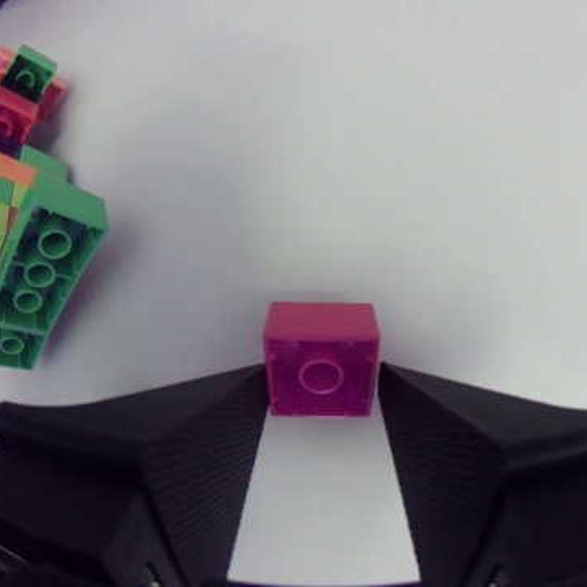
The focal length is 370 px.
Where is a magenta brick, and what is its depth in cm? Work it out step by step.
Location: (320, 335)
Edges: (266, 358), (377, 358)
Apparent span = 377 − 266 = 111 px
True span ≈ 4.1 cm
Distance = focal length × true span / apparent span = 370 × 4.1 / 111 = 13.7 cm
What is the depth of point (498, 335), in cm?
12.2
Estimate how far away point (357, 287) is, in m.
0.13
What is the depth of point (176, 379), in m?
0.14
